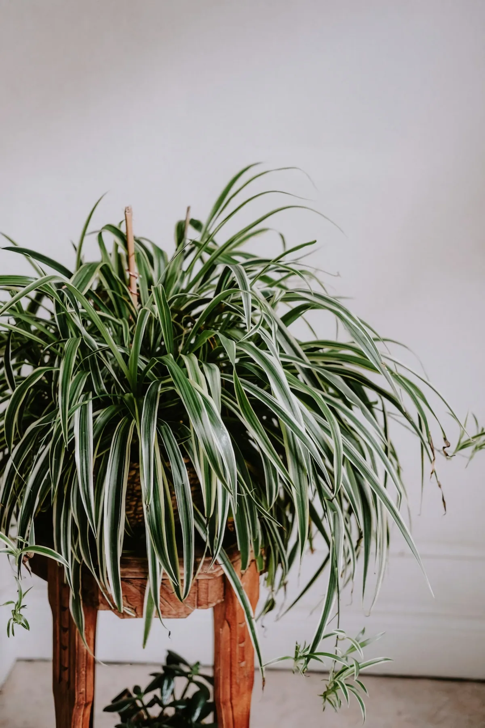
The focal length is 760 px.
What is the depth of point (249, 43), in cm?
132.8
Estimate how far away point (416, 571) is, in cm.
140.8
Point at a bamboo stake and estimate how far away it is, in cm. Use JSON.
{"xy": [131, 255], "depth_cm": 105.6}
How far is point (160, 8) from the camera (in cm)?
133.2
